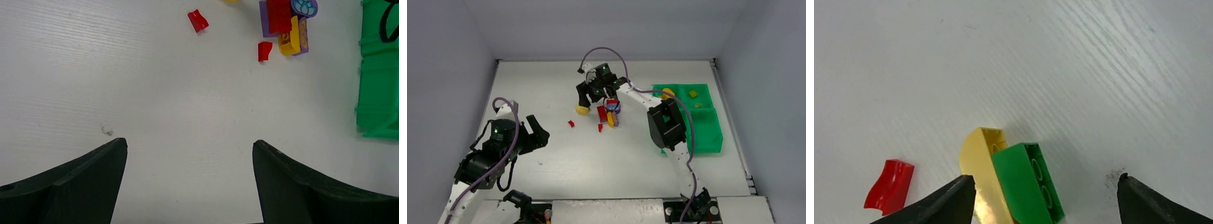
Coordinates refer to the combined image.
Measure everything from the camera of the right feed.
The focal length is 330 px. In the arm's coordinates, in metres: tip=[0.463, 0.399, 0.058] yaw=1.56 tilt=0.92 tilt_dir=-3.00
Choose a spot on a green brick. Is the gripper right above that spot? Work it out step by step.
Green brick: pixel (1026, 188)
Where the gripper would land: (1060, 175)
Error right in the image ~ -0.013 m
Error up in the image ~ -0.004 m
Image right, in the arm's axes = (cos(yaw), sin(yaw)) = (cos(1.56), sin(1.56)) = (0.011, 1.000)
Image up, in the arm's axes = (-sin(yaw), cos(yaw)) = (-1.000, 0.011)
Move = error right * image right + error up * image up = -0.013 * (0.011, 1.000) + (-0.004) * (-1.000, 0.011) = (0.004, -0.013) m
Target = tip + move = (0.463, 0.399) + (0.004, -0.013) = (0.467, 0.386) m
Distance to move = sqrt(0.004**2 + (-0.013)**2) = 0.014 m
Lined up (within 0.02 m)? 0.014 < 0.02, so yes
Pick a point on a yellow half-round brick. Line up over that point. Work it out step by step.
Yellow half-round brick: pixel (981, 180)
Where the gripper would land: (1060, 175)
Error right in the image ~ -0.038 m
Error up in the image ~ 0.000 m
Image right, in the arm's axes = (cos(yaw), sin(yaw)) = (cos(1.56), sin(1.56)) = (0.011, 1.000)
Image up, in the arm's axes = (-sin(yaw), cos(yaw)) = (-1.000, 0.011)
Move = error right * image right + error up * image up = -0.038 * (0.011, 1.000) + 0.000 * (-1.000, 0.011) = (0.000, -0.038) m
Target = tip + move = (0.463, 0.399) + (0.000, -0.038) = (0.463, 0.361) m
Distance to move = sqrt(0.000**2 + (-0.038)**2) = 0.038 m
Lined up before moving (within 0.02 m)? 0.038 >= 0.02, so no
